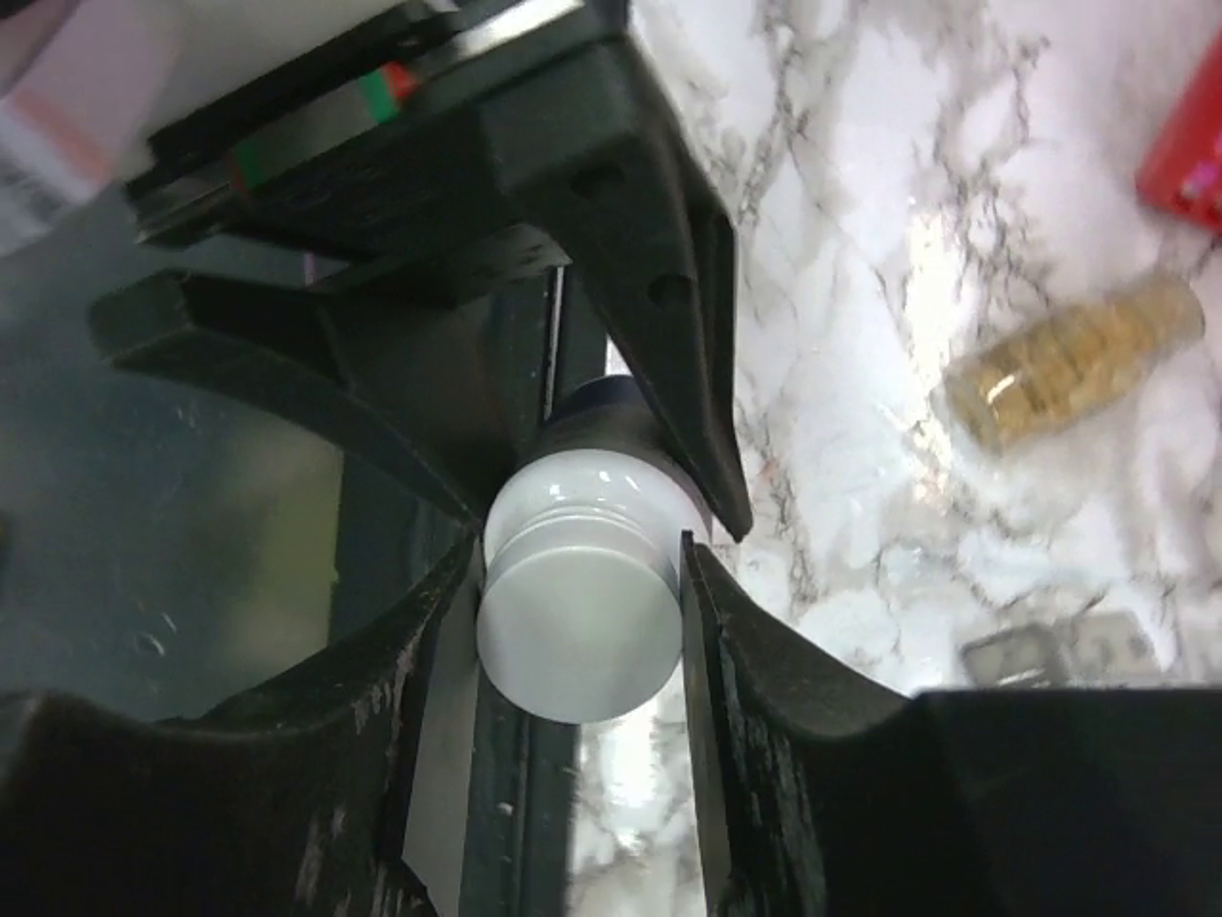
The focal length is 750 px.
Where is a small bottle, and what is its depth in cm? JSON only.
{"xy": [1072, 363], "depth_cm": 31.8}
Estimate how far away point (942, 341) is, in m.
0.377
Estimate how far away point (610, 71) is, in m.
0.093
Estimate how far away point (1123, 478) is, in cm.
35.1
